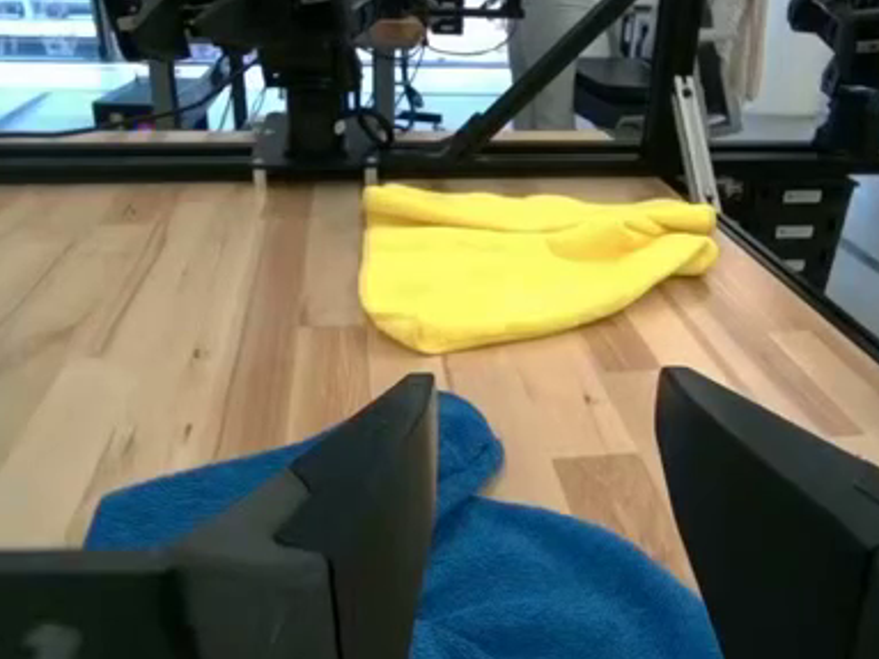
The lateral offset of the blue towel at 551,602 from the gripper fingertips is 19 mm right.
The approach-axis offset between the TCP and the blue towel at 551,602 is 128 mm.
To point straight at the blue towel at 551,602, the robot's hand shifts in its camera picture down.
